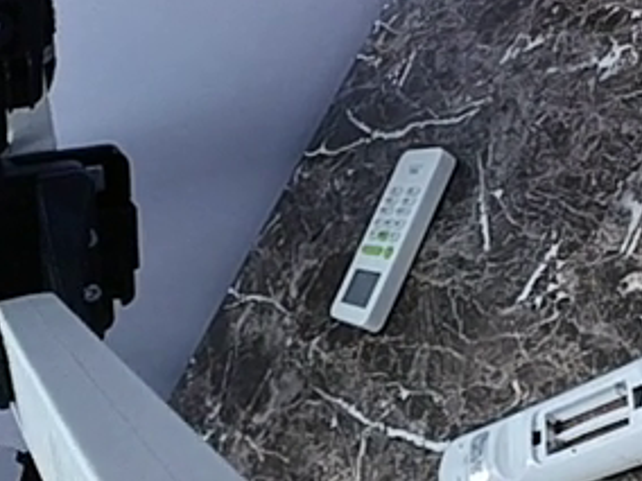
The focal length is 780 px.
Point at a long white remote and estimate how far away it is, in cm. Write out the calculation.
Position in the image: (387, 251)
Edge pixels: (354, 324), (433, 147)
Size in pixels = √((433 - 354)² + (324 - 147)²) = 194 px
True size ≈ 13.9 cm
Depth = focal length × true size / size in pixels = 780 × 13.9 / 194 = 55.9 cm
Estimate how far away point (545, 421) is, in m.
0.33
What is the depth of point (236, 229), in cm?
83.5
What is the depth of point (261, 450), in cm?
58.6
